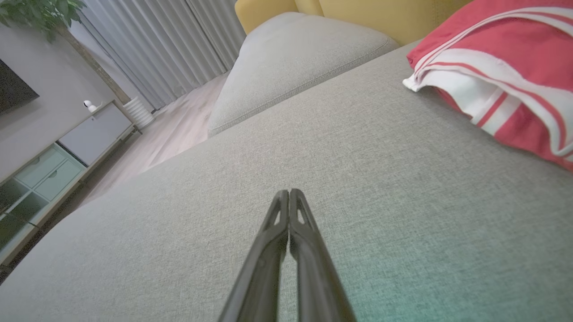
**Question:** Please tell me the depth of the low cabinet located at (66, 152) as seen from the camera. [centimetres]
**Answer:** ~183.6 centimeters.

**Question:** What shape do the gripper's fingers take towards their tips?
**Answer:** They taper to narrow points that come together.

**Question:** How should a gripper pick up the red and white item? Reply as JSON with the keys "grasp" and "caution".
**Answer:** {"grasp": "pinch a loose fold or edge of the fabric", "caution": "lift slowly so the cloth does not slip or snag"}

**Question:** How long would a straight line from the point at (49, 184) to the point at (408, 99) be, in centimetres?
**Answer:** ~244.6 centimeters.

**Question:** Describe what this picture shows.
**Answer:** A tilted view from a gripper over a grey fabric sofa, with a red and white striped cloth item on the right and a room with a low cabinet, curtains and a plant behind.

**Question:** Give me the range from the camera to the point at (273, 176). [centimetres]
**Answer:** ~22.2 centimeters.

**Question:** How distant is the low cabinet located at (66, 152) from the point at (262, 282), in centimetres?
**Answer:** ~260.5 centimeters.

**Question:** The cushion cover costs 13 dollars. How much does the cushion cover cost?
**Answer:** The cushion cover costs 13 dollars.

